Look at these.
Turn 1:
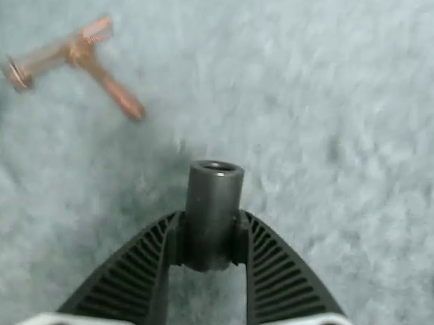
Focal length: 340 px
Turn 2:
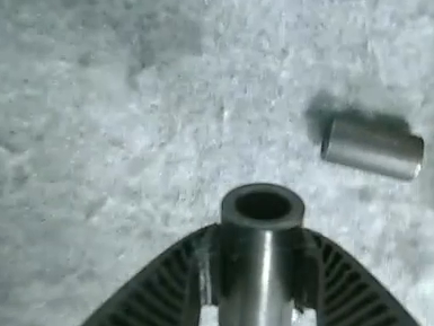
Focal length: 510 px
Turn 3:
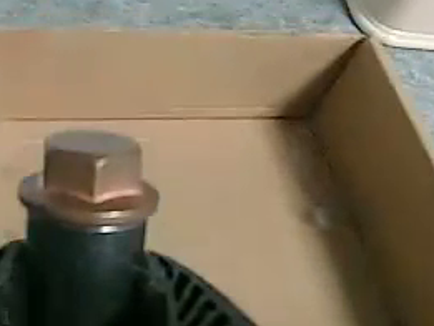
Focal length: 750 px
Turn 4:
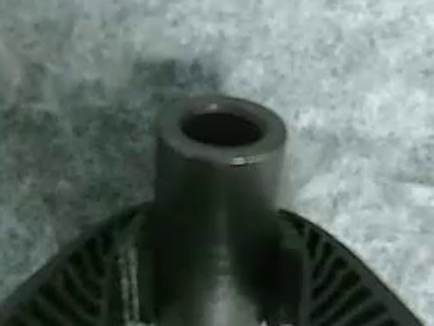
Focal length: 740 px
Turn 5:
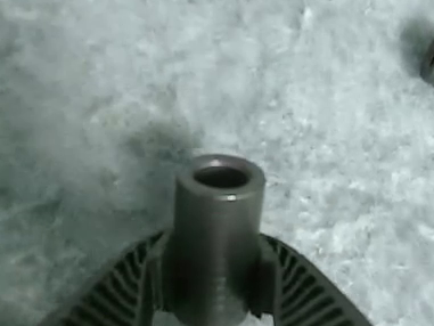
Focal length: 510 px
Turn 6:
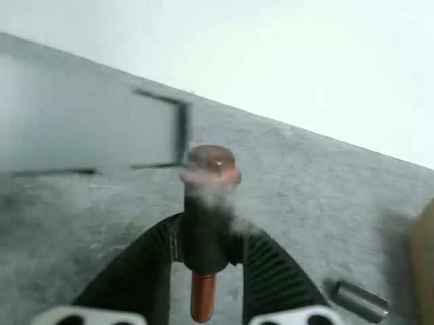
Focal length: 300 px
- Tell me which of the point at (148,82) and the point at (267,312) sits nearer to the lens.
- the point at (267,312)
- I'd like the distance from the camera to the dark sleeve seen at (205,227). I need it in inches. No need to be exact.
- approximately 4 inches
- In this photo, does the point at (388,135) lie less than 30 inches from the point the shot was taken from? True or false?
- true
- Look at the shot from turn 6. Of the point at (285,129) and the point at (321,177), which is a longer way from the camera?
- the point at (285,129)
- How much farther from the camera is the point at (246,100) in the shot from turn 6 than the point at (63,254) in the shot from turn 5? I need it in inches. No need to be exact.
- 13 inches
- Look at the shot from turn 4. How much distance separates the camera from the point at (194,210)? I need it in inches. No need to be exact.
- approximately 4 inches
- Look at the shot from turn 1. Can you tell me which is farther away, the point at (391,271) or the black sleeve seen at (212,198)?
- the point at (391,271)
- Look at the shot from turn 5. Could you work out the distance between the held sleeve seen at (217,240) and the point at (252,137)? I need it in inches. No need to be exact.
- approximately 2 inches
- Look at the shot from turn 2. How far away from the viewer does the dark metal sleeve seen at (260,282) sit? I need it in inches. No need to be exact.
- approximately 4 inches
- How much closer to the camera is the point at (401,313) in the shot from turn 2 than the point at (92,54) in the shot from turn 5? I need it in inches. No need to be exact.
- 2 inches
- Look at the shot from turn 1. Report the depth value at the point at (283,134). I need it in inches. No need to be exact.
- approximately 7 inches
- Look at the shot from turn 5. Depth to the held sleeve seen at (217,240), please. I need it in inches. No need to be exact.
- approximately 4 inches
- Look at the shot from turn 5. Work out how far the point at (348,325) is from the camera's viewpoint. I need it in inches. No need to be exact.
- approximately 4 inches
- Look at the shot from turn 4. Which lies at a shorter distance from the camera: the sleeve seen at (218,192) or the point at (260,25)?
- the sleeve seen at (218,192)
